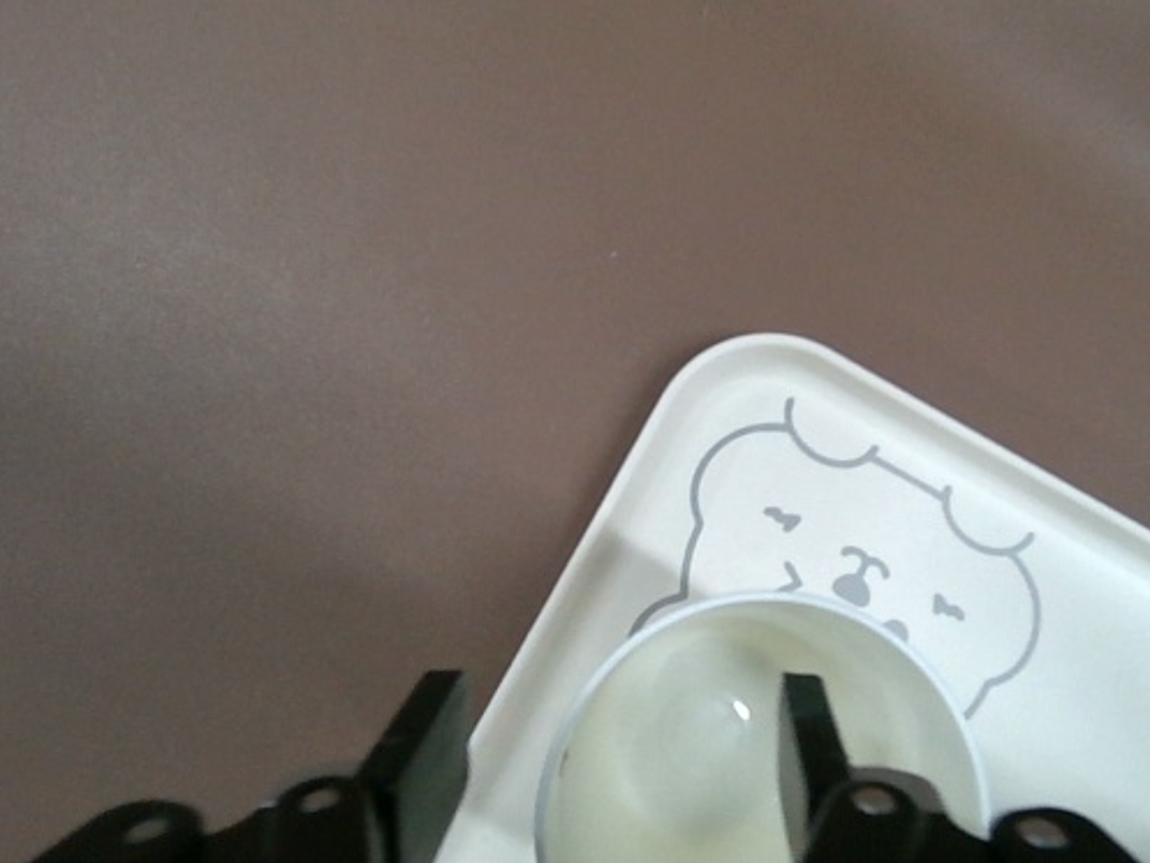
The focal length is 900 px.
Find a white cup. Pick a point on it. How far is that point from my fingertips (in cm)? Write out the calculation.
Where the fingertips would meet: pixel (619, 749), depth ≈ 16.4 cm
White cup: pixel (660, 834), depth ≈ 21.7 cm
Ahead = object depth - fingertip depth = 21.7 - 16.4 = 5.3 cm
Right of the fingertips ≈ 0.7 cm
Down from the fingertips ≈ 4.1 cm
Straight-line distance = √(ahead² + right² + down²) = √(5.3² + 0.7² + 4.1²) = 6.7 cm
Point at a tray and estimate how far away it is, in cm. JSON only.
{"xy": [1139, 690], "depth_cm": 24.1}
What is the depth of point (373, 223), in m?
0.246
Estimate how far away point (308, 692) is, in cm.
22.3
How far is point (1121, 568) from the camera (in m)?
0.247
